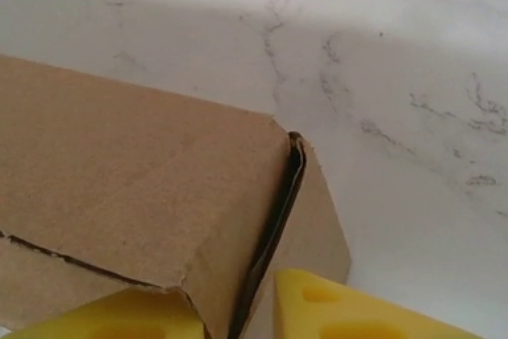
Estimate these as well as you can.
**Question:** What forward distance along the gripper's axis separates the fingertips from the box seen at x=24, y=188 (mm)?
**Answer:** 9 mm forward.

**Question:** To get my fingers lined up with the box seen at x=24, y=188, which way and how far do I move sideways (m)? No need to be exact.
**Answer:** About 0.04 m to the left.

